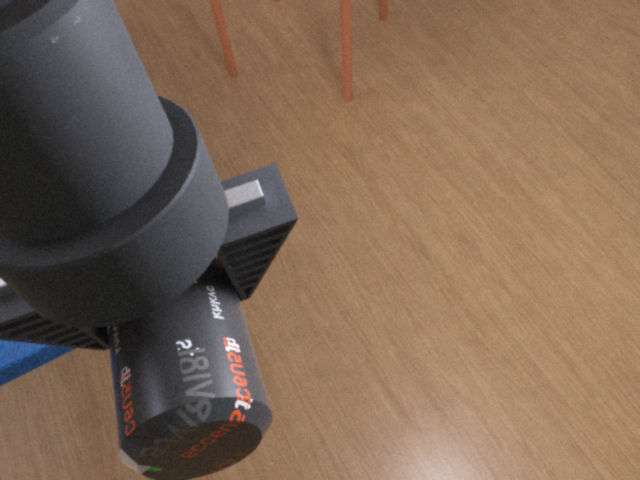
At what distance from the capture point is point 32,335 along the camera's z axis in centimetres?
23.2

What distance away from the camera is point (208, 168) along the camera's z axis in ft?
0.659

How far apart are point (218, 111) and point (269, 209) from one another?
5.181ft

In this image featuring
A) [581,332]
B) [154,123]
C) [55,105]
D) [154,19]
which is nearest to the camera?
[55,105]

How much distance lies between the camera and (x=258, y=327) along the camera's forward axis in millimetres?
1368

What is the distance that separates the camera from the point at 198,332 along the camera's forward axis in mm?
227

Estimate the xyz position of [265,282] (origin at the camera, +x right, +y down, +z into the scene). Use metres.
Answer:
(-0.136, 0.106, 1.429)

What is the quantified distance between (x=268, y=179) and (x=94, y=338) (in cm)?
10.2

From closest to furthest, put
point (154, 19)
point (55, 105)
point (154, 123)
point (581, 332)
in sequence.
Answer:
point (55, 105), point (154, 123), point (581, 332), point (154, 19)

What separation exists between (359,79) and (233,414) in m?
1.657

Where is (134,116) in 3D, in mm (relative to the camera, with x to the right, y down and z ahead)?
(-54, -36, 167)

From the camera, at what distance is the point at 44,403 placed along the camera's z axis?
1.307 m

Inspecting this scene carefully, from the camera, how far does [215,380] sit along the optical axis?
214 mm

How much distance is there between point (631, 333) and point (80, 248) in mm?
1388

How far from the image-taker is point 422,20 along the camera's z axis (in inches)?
74.19

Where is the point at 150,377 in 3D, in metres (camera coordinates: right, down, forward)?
(-0.063, 0.051, 0.215)

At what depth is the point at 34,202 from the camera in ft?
0.526

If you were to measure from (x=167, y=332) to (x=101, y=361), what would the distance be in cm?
123.8

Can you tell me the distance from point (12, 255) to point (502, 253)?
136.7 centimetres

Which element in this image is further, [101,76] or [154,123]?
[154,123]

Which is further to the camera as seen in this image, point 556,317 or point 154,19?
point 154,19

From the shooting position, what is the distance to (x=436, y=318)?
4.432 feet
